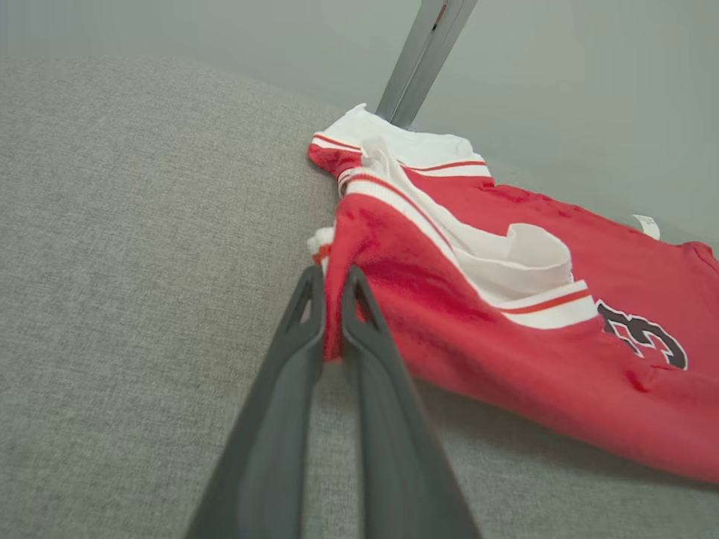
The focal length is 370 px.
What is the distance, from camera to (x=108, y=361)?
0.453 ft

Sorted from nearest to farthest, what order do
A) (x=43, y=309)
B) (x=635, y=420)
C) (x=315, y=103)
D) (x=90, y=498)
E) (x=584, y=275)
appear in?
(x=90, y=498) < (x=43, y=309) < (x=635, y=420) < (x=584, y=275) < (x=315, y=103)

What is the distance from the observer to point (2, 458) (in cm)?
10.9

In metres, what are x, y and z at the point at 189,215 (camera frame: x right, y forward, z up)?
(-0.095, 0.195, 0.030)

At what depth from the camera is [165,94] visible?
263mm

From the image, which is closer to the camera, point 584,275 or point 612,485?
point 612,485

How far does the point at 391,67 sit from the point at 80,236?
1.912 ft

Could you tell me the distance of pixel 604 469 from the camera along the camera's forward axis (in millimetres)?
198

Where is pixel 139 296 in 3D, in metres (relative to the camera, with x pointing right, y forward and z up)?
(-0.101, 0.158, -0.012)

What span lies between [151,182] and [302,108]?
0.172m

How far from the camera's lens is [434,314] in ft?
0.455

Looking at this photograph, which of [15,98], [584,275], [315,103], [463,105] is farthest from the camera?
[463,105]

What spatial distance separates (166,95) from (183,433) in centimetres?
24.9

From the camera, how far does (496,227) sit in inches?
11.35

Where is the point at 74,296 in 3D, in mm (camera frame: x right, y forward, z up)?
(-125, 147, -12)

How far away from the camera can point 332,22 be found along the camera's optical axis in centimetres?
55.5

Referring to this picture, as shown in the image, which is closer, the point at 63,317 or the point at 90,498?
the point at 90,498

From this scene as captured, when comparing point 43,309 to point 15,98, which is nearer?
point 43,309

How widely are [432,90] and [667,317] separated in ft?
1.633

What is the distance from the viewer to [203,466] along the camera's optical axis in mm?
132

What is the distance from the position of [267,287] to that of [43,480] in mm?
114

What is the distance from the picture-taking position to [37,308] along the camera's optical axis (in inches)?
5.46

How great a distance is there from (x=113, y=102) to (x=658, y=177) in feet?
3.106
